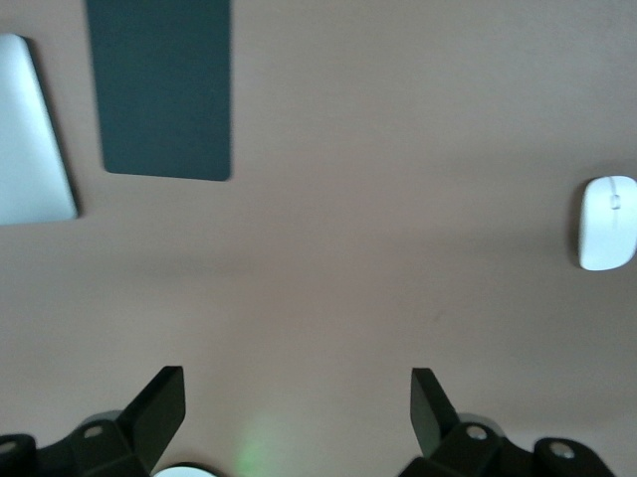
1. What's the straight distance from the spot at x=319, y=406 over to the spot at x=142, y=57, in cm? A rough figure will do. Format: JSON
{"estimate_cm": 51}
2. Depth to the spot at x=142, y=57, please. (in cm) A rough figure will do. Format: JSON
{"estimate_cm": 43}
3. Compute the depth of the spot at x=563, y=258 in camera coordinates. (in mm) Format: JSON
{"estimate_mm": 467}
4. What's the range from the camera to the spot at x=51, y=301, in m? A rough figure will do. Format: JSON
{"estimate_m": 0.54}
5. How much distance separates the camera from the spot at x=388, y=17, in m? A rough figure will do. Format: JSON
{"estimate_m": 0.40}
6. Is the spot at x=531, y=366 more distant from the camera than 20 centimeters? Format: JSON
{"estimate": true}
